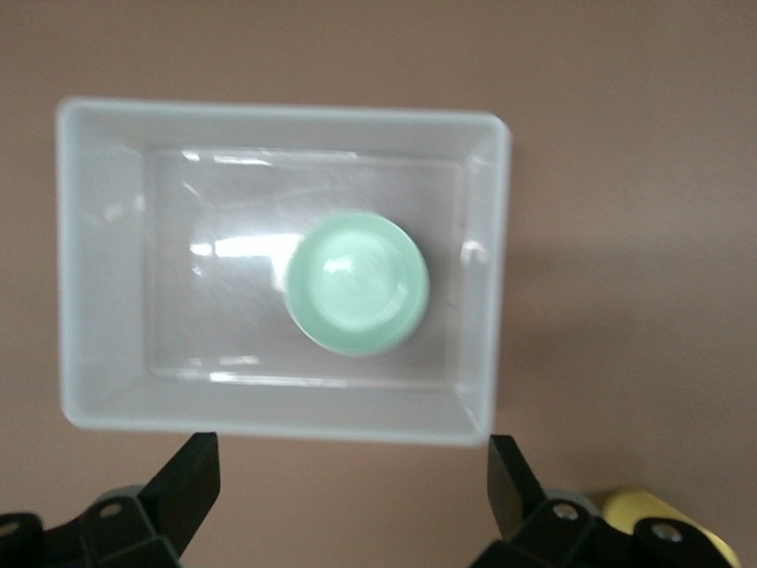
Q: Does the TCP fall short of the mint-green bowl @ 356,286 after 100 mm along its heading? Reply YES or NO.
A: YES
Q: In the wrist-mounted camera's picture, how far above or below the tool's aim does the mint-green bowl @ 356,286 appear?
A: Looks like 41 mm up.
